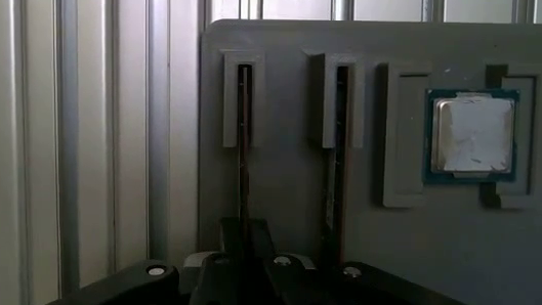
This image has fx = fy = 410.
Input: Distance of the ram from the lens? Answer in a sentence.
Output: From the viewpoint of this photo, the ram is 6 in away.
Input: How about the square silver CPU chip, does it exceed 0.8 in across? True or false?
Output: true
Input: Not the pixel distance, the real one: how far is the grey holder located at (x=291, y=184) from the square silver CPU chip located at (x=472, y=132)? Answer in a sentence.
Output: The estimated distance from the square silver CPU chip to the grey holder is 3 in.
